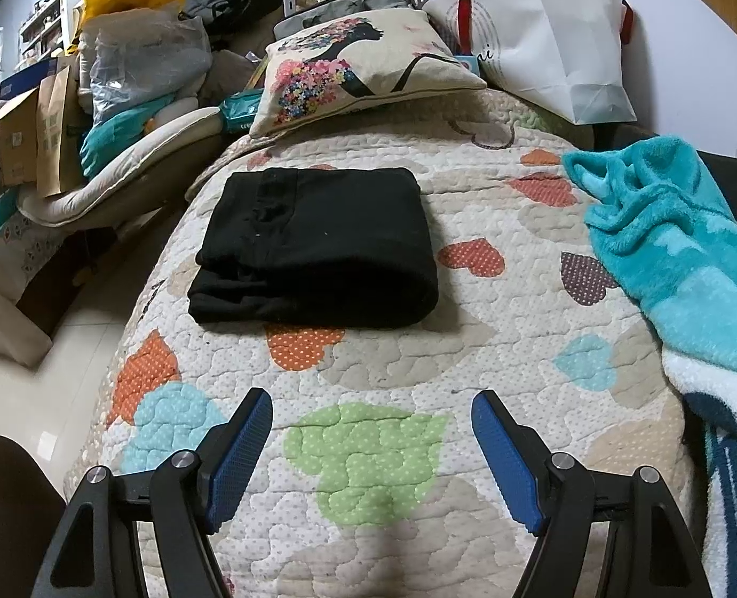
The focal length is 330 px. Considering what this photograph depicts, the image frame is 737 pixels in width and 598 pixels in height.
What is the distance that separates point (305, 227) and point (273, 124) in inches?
12.53

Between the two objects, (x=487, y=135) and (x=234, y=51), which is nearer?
(x=487, y=135)

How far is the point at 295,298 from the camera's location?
23.8cm

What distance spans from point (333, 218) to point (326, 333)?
0.092 metres

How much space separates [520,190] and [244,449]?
40.8 cm

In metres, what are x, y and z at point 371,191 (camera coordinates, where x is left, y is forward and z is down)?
(-0.002, 0.285, -0.097)

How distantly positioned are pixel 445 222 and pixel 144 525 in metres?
0.382

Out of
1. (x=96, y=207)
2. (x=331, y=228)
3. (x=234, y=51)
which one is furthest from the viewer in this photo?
(x=234, y=51)

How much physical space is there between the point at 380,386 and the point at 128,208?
25.38 inches

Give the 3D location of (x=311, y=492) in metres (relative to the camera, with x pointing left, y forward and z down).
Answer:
(0.032, 0.159, 0.108)

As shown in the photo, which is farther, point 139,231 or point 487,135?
point 139,231

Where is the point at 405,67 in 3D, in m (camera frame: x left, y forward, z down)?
(-0.056, 0.407, -0.352)

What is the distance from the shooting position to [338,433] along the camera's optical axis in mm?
188

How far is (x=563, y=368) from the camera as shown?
20.7 cm

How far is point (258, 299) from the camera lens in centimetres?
24.2

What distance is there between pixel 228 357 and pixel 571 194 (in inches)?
16.93

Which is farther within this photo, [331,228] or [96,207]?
[96,207]

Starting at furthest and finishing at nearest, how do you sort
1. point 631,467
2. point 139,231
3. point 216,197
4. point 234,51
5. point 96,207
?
point 139,231, point 234,51, point 96,207, point 216,197, point 631,467

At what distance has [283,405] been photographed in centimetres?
20.3

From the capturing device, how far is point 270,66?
18.69 inches

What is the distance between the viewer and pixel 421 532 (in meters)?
0.139

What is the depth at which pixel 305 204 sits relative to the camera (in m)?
0.282

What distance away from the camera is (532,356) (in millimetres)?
218
